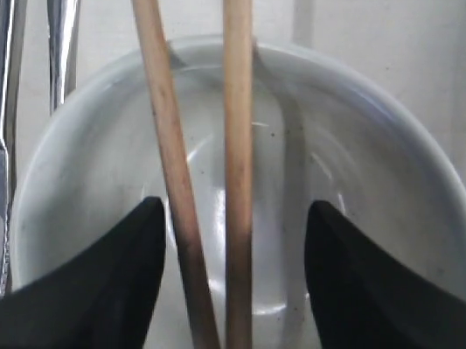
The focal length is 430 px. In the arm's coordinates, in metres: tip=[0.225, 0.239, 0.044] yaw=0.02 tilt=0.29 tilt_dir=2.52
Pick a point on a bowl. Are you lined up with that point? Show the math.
Bowl: at (365, 157)
Spot straight below the gripper: (256, 187)
Gap right in the picture ≈ 0.037 m
Gap up in the picture ≈ 0.020 m
Picture right, in the arm's axes = (cos(yaw), sin(yaw)) = (cos(0.02), sin(0.02)) = (1.000, 0.020)
Picture up, in the arm's axes = (-sin(yaw), cos(yaw)) = (-0.020, 1.000)
Move = gap right * picture right + gap up * picture up = 0.037 * (1.000, 0.020) + 0.020 * (-0.020, 1.000) = (0.037, 0.021) m
New position = tip + move = (0.225, 0.239) + (0.037, 0.021) = (0.262, 0.260) m
Distance to move = sqrt(0.037^2 + 0.021^2) = 0.043 m
Lined up (within 0.02 m)? 0.043 >= 0.02, so no
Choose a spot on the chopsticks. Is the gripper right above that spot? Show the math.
Chopsticks: at (239, 104)
Spot straight below the gripper: (256, 187)
Gap right in the picture ≈ 0.003 m
Gap up in the picture ≈ 0.040 m
Picture right, in the arm's axes = (cos(yaw), sin(yaw)) = (cos(0.02), sin(0.02)) = (1.000, 0.020)
Picture up, in the arm's axes = (-sin(yaw), cos(yaw)) = (-0.020, 1.000)
Move = gap right * picture right + gap up * picture up = 0.003 * (1.000, 0.020) + 0.040 * (-0.020, 1.000) = (0.002, 0.040) m
New position = tip + move = (0.225, 0.239) + (0.002, 0.040) = (0.227, 0.279) m
Distance to move = sqrt(0.002^2 + 0.040^2) = 0.040 m
Lined up (within 0.02 m)? 0.040 >= 0.02, so no
